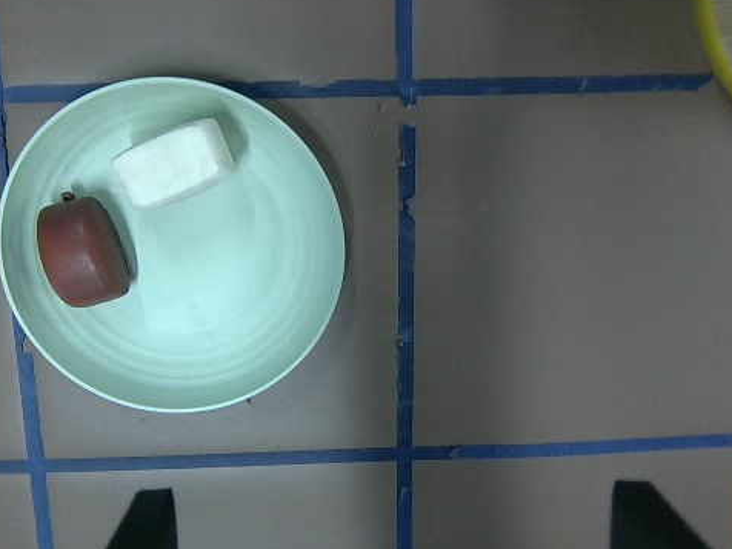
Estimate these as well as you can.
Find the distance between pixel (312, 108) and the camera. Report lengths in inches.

16.6 inches.

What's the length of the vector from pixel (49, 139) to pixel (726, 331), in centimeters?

44.0 centimeters.

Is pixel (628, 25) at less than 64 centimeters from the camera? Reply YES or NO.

YES.

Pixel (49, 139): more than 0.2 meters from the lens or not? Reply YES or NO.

YES.

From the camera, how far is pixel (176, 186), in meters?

0.382 meters.

